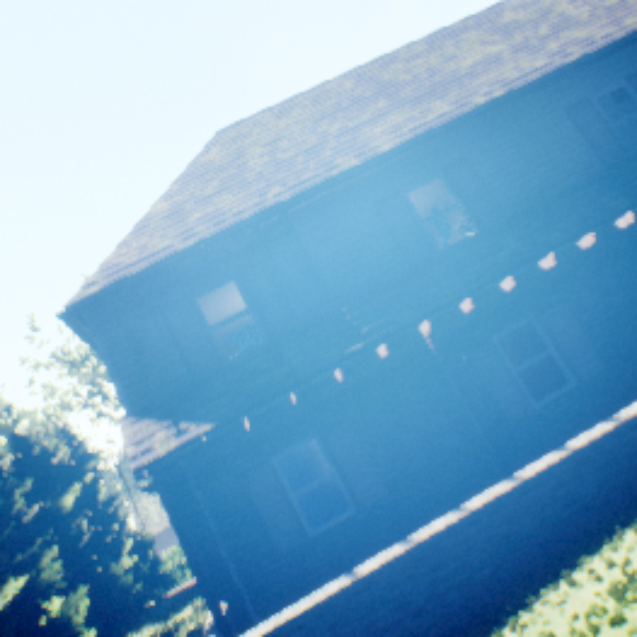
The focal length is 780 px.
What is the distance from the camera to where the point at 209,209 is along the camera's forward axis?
1707cm

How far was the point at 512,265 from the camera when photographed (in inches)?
602

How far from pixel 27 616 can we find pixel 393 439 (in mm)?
12134

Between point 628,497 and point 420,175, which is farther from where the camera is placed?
point 420,175

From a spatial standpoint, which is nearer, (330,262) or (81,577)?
(330,262)

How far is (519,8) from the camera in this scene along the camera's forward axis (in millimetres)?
22436

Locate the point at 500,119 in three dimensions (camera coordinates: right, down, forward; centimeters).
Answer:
(404, -453, 1725)

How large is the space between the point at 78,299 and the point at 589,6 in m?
15.4

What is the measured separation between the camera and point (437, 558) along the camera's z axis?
10362 mm

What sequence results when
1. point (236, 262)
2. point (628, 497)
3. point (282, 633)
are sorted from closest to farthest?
point (282, 633) → point (628, 497) → point (236, 262)

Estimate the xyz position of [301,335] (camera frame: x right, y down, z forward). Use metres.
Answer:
(-0.39, 0.24, 15.64)

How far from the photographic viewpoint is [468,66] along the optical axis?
19478 mm

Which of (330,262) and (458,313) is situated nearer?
(458,313)

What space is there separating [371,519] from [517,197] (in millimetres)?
7289

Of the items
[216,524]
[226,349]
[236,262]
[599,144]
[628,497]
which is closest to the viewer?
[628,497]

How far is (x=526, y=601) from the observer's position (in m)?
9.81

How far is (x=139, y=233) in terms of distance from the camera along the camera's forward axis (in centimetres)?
1725

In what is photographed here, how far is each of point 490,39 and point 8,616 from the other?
1999 cm

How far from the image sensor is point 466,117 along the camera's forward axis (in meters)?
16.7

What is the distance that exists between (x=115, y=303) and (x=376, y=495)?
6.28 meters

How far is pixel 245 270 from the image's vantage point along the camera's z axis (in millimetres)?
15990

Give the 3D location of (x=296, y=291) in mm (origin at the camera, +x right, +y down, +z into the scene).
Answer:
(-493, -637, 16046)

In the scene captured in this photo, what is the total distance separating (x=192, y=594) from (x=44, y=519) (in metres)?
8.14
